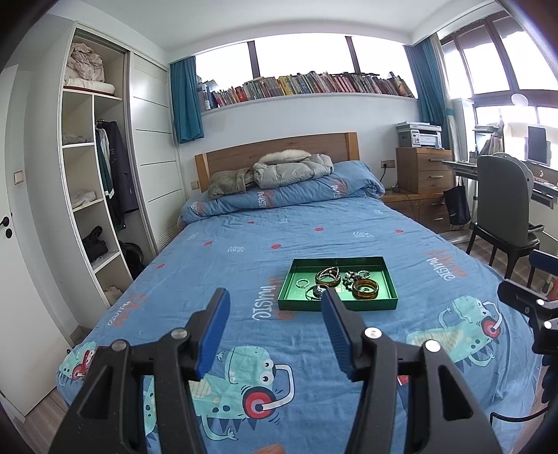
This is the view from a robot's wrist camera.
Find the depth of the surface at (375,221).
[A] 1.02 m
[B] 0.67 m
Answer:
A
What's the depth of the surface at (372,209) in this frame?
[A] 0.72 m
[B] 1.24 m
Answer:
B
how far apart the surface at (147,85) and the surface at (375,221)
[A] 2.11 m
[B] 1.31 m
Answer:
A
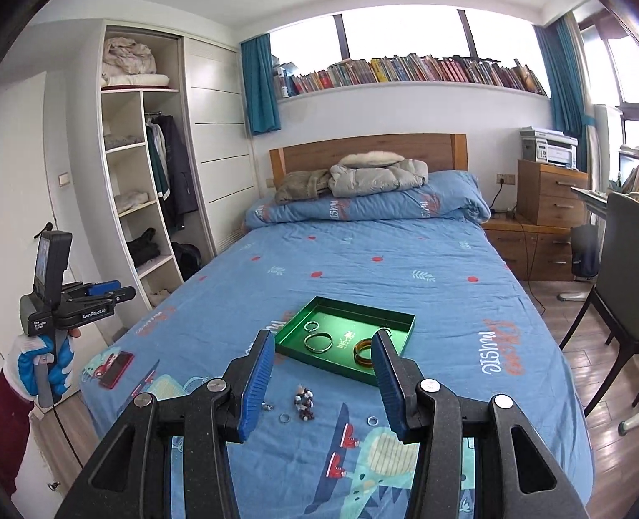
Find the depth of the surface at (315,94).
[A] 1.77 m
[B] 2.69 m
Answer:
A
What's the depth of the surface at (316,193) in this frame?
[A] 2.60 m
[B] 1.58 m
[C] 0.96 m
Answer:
B
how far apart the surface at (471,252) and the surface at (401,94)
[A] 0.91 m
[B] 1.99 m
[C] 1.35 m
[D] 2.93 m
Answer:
C
